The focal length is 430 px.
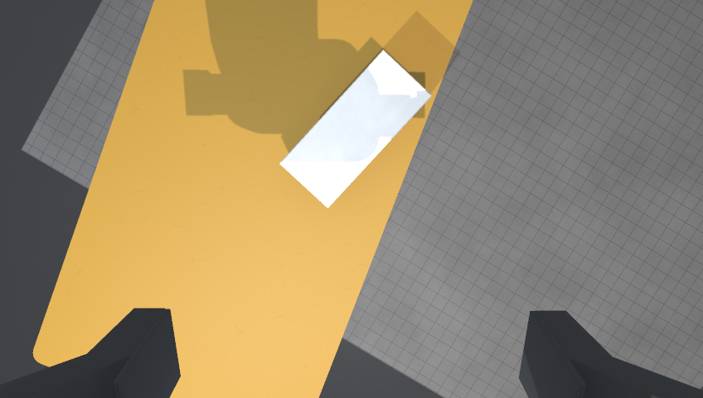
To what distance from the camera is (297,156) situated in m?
0.323

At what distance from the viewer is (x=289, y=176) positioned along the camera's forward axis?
0.403 m

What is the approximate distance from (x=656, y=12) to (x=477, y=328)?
33.1 centimetres

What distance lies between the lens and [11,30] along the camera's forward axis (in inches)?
48.72

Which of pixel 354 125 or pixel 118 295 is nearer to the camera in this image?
pixel 354 125

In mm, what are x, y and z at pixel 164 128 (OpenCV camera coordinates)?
(-175, -66, 402)

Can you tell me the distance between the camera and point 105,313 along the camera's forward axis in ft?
1.353

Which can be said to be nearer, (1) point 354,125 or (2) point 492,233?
(1) point 354,125

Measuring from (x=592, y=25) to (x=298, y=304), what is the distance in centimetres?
37.4

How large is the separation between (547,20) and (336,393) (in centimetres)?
117.6

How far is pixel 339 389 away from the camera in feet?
4.192

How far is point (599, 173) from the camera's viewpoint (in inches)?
15.69

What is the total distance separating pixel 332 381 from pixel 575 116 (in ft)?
3.633

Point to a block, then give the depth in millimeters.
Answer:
(356, 128), 321 millimeters

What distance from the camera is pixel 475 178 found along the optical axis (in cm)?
40.1

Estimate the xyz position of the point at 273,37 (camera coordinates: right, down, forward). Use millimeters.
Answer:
(-72, -148, 396)

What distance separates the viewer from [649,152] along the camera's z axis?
0.397m
